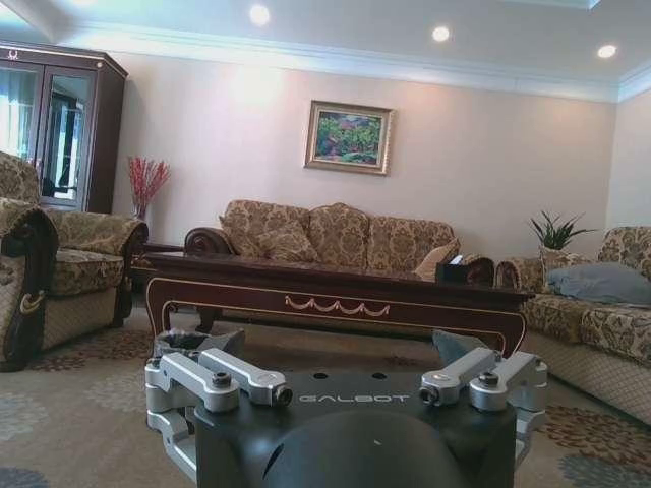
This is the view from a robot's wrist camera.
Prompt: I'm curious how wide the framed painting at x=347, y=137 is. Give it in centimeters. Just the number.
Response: 77.7

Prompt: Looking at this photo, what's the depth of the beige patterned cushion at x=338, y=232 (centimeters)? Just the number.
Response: 351.1

